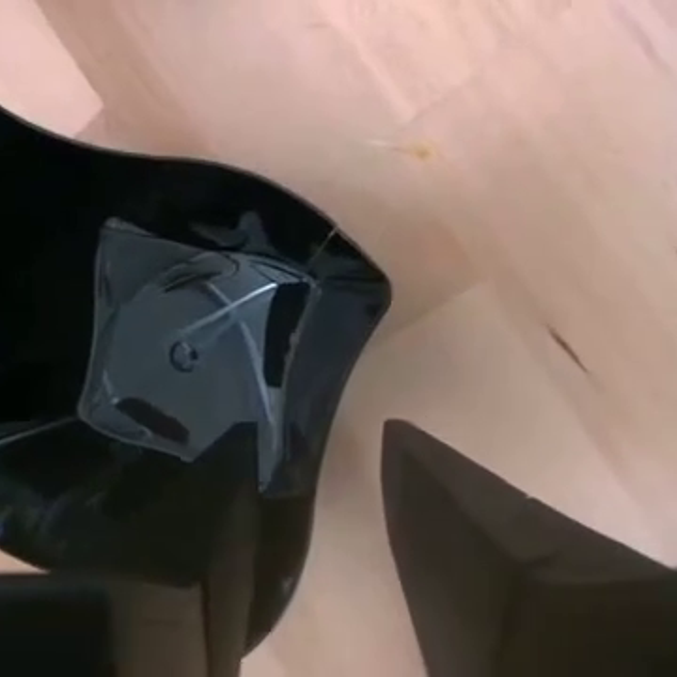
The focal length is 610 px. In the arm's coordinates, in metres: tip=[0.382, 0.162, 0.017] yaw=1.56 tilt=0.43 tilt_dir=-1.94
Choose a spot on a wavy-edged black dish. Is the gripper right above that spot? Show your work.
Wavy-edged black dish: at (160, 301)
Spot straight below the gripper: (364, 402)
Gap right in the image ≈ -0.040 m
Gap up in the image ≈ 0.022 m
Image right, in the arm's axes = (cos(yaw), sin(yaw)) = (cos(1.56), sin(1.56)) = (0.011, 1.000)
Image up, in the arm's axes = (-sin(yaw), cos(yaw)) = (-1.000, 0.011)
Move = gap right × image right + gap up × image up = -0.040 × (0.011, 1.000) + 0.022 × (-1.000, 0.011) = (-0.022, -0.040) m
Target = tip + move = (0.382, 0.162) + (-0.022, -0.040) = (0.360, 0.122) m
Length of the move = √((-0.022)² + (-0.040)²) = 0.046 m
Lined up (within 0.02 m)? 0.046 ≥ 0.02, so no
